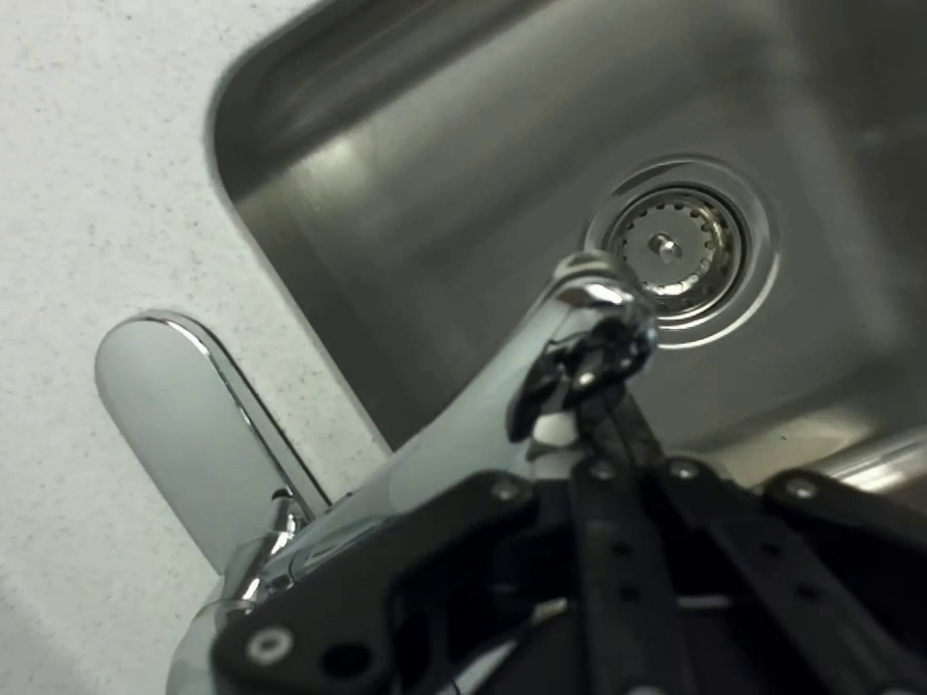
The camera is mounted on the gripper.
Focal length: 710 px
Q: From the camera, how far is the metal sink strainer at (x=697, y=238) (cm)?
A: 43.9 cm
